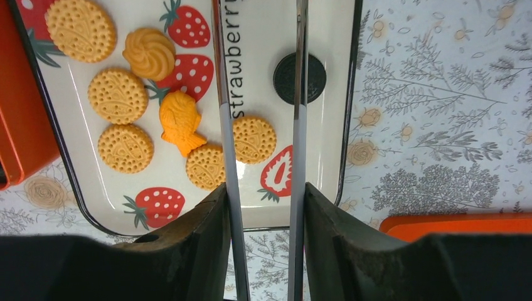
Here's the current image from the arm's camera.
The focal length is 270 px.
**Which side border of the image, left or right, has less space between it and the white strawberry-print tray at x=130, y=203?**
left

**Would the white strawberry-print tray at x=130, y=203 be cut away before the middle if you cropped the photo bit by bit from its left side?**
yes

